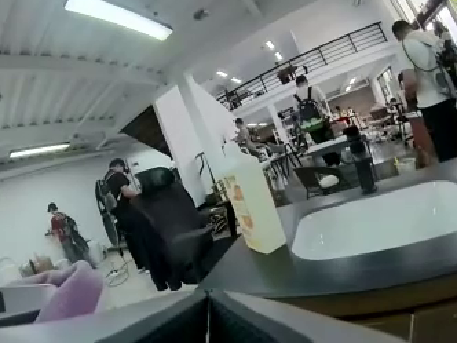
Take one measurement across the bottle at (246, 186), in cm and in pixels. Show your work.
Actual size ~ 26.7 cm
Opposite edges: (230, 144), (271, 250)
Size in the image = sqrt((271 - 230)**2 + (250 - 144)**2) = 114 px
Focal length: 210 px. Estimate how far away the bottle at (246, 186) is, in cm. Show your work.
Depth = focal length * actual size / size in the image = 210 * 26.7 / 114 = 49.2 cm
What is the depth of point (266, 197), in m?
0.458
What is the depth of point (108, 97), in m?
3.448
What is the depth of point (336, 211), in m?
0.560
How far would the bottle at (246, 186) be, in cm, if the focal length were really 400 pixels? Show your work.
Depth = focal length * actual size / size in the image = 400 * 26.7 / 114 = 93.7 cm
